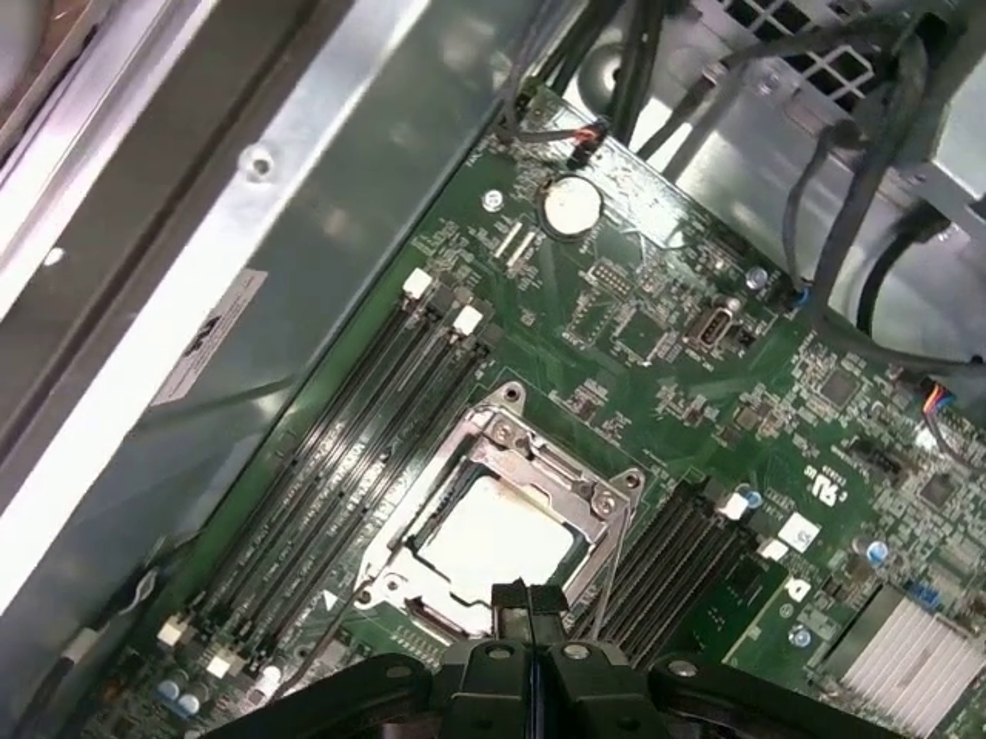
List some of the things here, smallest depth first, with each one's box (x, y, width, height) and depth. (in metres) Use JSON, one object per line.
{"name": "black cable", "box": [11, 656, 64, 83], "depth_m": 0.177}
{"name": "black cable", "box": [638, 17, 263, 142], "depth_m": 0.185}
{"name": "black cable", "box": [501, 0, 78, 143], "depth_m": 0.207}
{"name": "black cable", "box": [613, 0, 54, 143], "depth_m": 0.223}
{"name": "black cable", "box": [607, 0, 40, 142], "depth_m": 0.225}
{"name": "black memory slot", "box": [211, 320, 225, 302], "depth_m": 0.227}
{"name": "green motherboard", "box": [77, 135, 909, 604], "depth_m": 0.229}
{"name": "black cable", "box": [538, 0, 87, 95], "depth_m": 0.232}
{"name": "black cable", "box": [857, 202, 94, 135], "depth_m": 0.234}
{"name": "silver heat sink", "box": [826, 588, 160, 149], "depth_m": 0.235}
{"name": "black cable", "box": [924, 410, 62, 64], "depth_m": 0.235}
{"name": "black cable", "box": [781, 120, 80, 173], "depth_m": 0.236}

